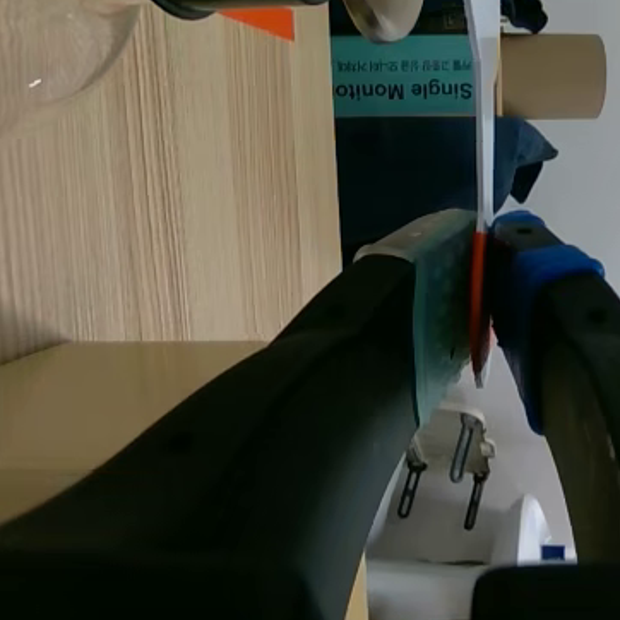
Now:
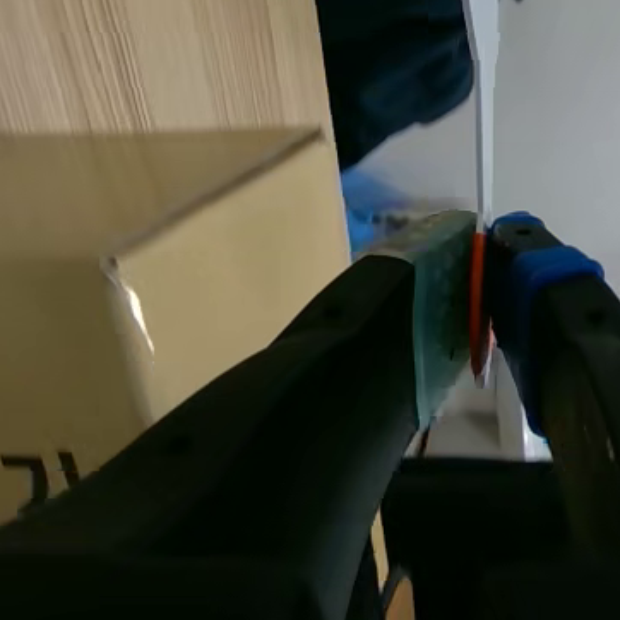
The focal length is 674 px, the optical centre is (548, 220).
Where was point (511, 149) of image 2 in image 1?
hidden
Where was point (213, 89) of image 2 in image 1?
[245, 293]
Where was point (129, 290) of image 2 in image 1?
hidden
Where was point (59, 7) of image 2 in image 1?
[132, 230]
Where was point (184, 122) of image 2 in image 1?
[217, 324]
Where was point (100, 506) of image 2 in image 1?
on the gripper
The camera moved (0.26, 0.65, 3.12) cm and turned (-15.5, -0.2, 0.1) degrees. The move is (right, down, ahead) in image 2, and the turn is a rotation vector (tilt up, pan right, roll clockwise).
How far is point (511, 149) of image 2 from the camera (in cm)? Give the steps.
Match in image 1: hidden, so can't triangulate
Depth by eye ≈ 181.3 cm
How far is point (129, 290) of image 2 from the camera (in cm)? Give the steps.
Match in image 1: hidden, so can't triangulate
Depth by eye ≈ 11.6 cm
